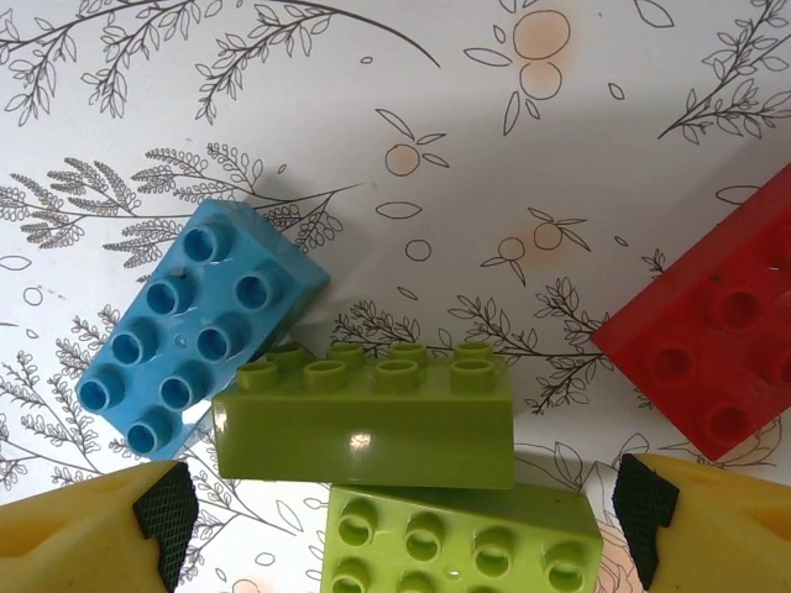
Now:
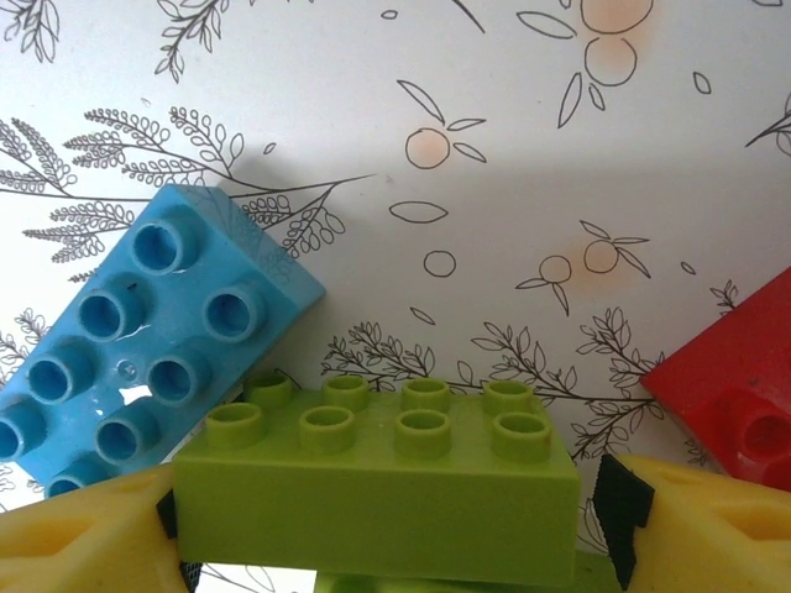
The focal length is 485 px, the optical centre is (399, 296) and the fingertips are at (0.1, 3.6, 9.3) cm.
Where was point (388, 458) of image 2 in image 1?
[371, 393]
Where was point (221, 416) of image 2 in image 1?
[247, 368]
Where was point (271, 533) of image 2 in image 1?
[286, 451]
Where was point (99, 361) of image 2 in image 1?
[161, 334]
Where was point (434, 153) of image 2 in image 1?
[407, 163]
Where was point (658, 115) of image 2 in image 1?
[583, 119]
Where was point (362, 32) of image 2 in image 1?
[347, 75]
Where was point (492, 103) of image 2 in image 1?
[450, 120]
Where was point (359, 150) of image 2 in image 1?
[349, 164]
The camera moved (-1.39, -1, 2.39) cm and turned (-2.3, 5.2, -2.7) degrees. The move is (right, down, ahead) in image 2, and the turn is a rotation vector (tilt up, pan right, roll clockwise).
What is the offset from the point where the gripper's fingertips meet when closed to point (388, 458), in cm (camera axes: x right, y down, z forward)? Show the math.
Match in image 1: (371, 393)
Lens distortion: small
With the camera's turn undone = (371, 393) rotated by (2.3, -5.2, 2.7) degrees = (323, 371)
Disparity in y = 371 - 458 = -87 px
Pixels from centre = 371 - 296 = 75 px
Depth = (focal length * move down - pixels from centre * move ahead) / disparity = (485 * (-1) - 75 * 2.39) / (-87) = (-485 - 179.25) / (-87) = -664.25 / (-87) = 7.6 cm
Right of the camera = (x - centre x) * depth / focal length = (388 - 399) * 7.6 / 485 = -0.2 cm
Down from the camera = (y - centre y) * depth / focal length = (458 - 296) * 7.6 / 485 = 2.5 cm
Offset = (right, down, depth) - fingertips = (-0.2, 2.5, 7.6) - (0.1, 3.6, 9.3) = (-0.3, -1.1, -1.7) cm
Between the fingers? maybe
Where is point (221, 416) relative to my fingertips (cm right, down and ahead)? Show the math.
Match in image 1: (247, 368)
Lens distortion: small
With the camera's turn undone = (247, 368) rotated by (2.3, -5.2, 2.7) degrees = (195, 342)
Disparity in y = 342 - 416 = -74 px
Pixels from centre = 342 - 296 = 46 px
Depth = (focal length * move down - pixels from centre * move ahead) / disparity = (485 * (-1) - 46 * 2.39) / (-74) = (-485 - 109.94) / (-74) = -594.94 / (-74) = 8.0 cm
Right of the camera = (x - centre x) * depth / focal length = (221 - 399) * 8.0 / 485 = -2.9 cm
Down from the camera = (y - centre y) * depth / focal length = (416 - 296) * 8.0 / 485 = 2.0 cm
Offset = (right, down, depth) - fingertips = (-2.9, 2.0, 8.0) - (0.1, 3.6, 9.3) = (-3.0, -1.6, -1.3) cm
Between the fingers? no
